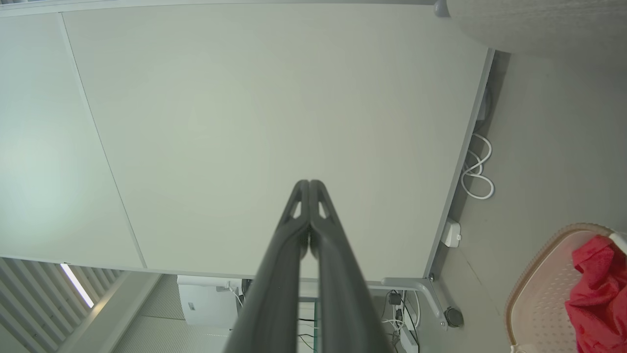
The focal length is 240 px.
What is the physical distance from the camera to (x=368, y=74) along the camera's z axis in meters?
0.655

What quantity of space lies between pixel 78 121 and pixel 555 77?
4.308 ft

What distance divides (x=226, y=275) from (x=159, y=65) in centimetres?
82.5

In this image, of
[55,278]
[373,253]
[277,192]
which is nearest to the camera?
[277,192]

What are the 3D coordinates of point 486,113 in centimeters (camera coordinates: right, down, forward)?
(54.9, -19.1, 73.6)

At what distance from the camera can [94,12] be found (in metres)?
0.593

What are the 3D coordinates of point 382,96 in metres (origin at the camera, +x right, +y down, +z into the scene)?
(0.202, -0.220, 0.681)

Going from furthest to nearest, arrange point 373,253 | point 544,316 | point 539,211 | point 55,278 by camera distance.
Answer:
point 55,278 → point 373,253 → point 539,211 → point 544,316

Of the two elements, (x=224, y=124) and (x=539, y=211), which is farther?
(x=224, y=124)

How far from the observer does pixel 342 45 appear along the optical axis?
0.628 m

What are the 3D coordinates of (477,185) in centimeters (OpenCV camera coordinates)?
(54.9, 3.9, 78.2)

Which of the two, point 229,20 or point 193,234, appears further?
point 193,234

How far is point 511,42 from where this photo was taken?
274 mm

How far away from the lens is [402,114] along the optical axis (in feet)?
2.301

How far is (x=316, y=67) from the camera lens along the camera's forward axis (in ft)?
2.142

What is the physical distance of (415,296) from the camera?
4.085 feet

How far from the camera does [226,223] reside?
0.895 m

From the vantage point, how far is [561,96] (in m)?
0.494

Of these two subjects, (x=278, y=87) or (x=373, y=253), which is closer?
(x=278, y=87)

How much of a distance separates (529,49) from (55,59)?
1091 mm

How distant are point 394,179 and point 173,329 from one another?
3.440 m

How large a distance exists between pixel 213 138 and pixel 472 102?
78.0 cm

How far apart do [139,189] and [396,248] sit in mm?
971
